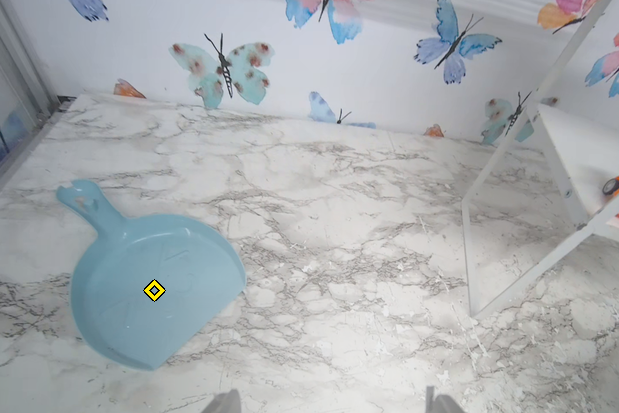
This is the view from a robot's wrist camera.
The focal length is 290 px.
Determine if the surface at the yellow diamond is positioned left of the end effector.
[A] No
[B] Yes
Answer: [B] Yes
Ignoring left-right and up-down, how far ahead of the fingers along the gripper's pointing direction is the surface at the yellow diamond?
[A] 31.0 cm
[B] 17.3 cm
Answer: [B] 17.3 cm
